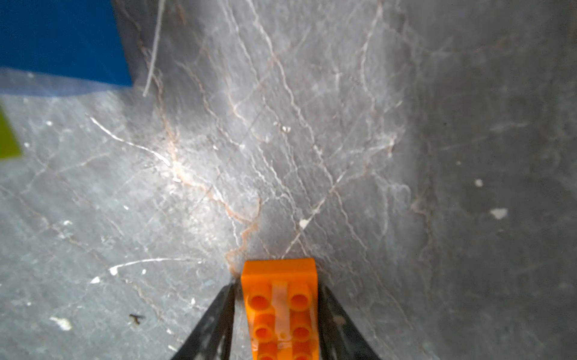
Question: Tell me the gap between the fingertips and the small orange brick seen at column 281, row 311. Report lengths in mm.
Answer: 8 mm

